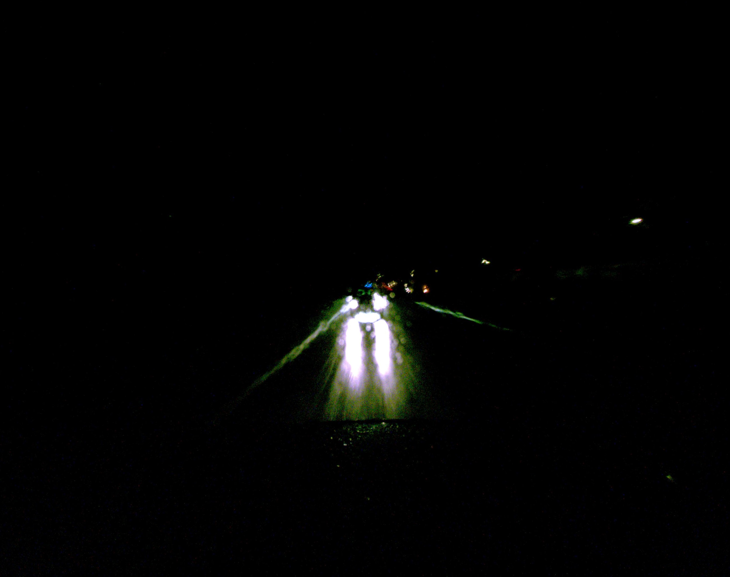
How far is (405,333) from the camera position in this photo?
363 inches

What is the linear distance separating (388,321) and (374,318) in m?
0.81

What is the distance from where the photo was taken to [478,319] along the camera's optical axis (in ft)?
39.2

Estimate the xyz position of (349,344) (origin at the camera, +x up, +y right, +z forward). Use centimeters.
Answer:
(-160, -51, 767)

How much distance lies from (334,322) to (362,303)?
171 centimetres

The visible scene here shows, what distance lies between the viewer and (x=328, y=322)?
12014 millimetres

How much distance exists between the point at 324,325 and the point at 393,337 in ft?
11.6

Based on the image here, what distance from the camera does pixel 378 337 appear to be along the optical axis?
8.88 metres

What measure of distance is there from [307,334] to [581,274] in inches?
883

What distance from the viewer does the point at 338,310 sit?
17.0 m

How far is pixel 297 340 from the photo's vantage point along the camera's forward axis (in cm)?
768

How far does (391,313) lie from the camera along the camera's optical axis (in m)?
16.4

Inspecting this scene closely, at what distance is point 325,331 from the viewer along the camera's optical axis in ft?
32.9

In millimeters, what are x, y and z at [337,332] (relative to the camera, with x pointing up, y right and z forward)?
(-1572, -1116, 9798)

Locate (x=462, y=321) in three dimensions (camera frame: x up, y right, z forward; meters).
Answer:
(-1.43, 4.53, 12.08)

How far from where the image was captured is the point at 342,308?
1948 cm
